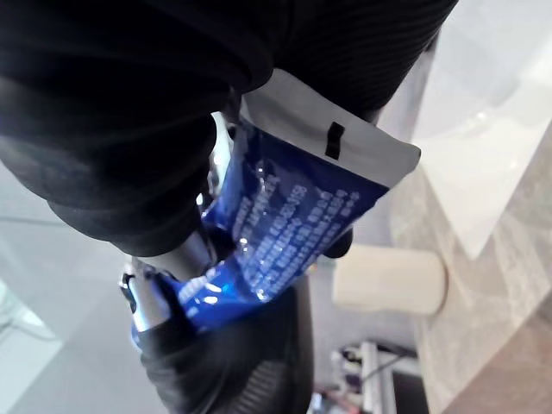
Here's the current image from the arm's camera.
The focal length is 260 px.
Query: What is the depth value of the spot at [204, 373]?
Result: Approximately 0.147 metres.
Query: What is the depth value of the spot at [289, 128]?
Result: Approximately 0.073 metres.
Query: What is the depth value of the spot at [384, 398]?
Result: Approximately 0.807 metres.
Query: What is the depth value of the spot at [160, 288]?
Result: Approximately 0.149 metres.
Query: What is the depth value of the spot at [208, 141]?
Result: Approximately 0.060 metres.
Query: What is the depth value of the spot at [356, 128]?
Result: Approximately 0.075 metres.
